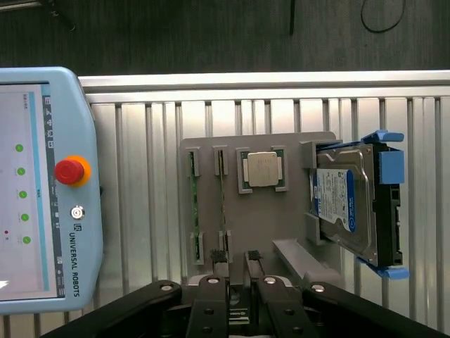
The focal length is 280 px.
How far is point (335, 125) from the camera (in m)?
0.378
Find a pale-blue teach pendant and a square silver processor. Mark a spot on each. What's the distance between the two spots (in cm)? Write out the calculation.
Pale-blue teach pendant: at (46, 189), depth ≈ 33.0 cm
Square silver processor: at (261, 169), depth ≈ 35.3 cm
Difference in the image plane ≈ 26.3 cm
Depth difference = 35.3 - 33.0 = 2.3 cm
Distance = √(difference in the image plane² + depth difference²) = √(26.3² + 2.3²) = 26.4 cm
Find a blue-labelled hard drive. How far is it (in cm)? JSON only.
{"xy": [342, 201], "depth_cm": 27.5}
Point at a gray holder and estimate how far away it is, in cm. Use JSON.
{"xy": [282, 219], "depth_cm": 37.0}
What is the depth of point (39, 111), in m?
0.325
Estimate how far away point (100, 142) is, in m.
0.365
